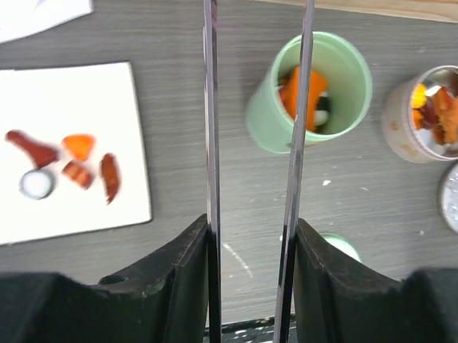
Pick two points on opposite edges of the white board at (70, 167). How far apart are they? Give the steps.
Actual span ≈ 21.1 cm
Edges: (64, 67), (75, 232)
Span in pixels = √((75 − 64)² + (232 − 67)²) = 165 px
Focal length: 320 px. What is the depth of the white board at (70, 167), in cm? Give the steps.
Distance = focal length × actual span / span in pixels = 320 × 21.1 / 165 = 40.9 cm
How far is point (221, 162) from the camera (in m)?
0.45
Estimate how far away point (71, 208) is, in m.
0.40
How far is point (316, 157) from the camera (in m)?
0.47
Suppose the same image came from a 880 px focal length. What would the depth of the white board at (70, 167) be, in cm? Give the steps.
Distance = focal length × actual span / span in pixels = 880 × 21.1 / 165 = 112.5 cm
